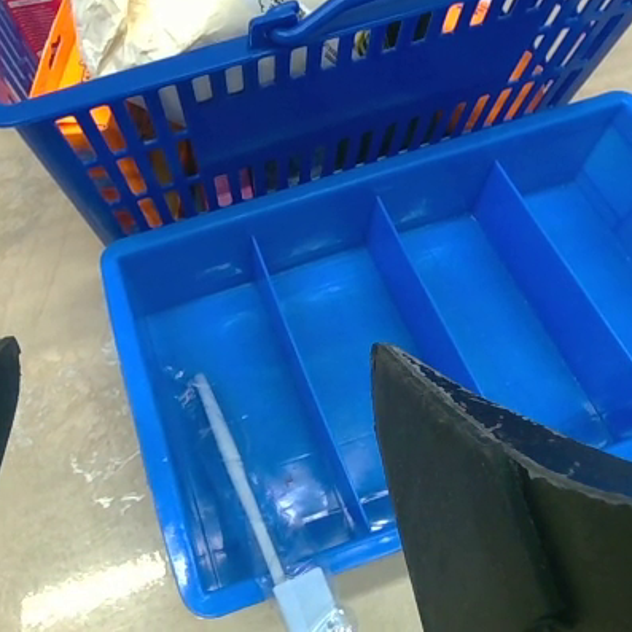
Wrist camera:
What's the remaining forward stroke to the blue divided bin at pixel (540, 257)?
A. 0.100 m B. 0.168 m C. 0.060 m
B
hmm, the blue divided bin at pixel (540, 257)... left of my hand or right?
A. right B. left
A
